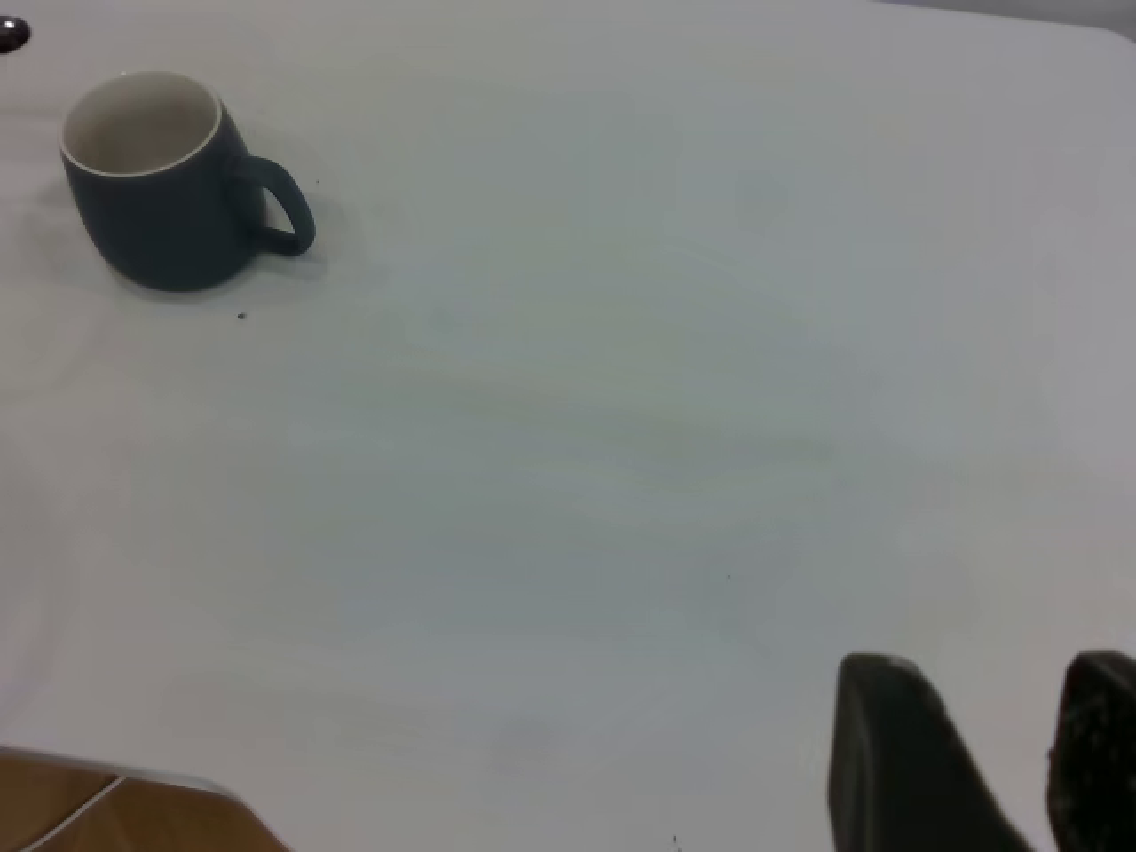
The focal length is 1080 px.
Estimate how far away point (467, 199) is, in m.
0.616
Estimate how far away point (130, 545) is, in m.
0.506
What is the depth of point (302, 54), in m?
0.677
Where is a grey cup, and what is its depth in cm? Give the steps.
Pixel: (162, 176)
Edges: (142, 73), (221, 282)
Apparent span = √((221 - 142)² + (282 - 73)²) = 223 px
True span ≈ 10.8 cm
Depth = focal length · true span / apparent span = 1080 · 10.8 / 223 = 52.3 cm
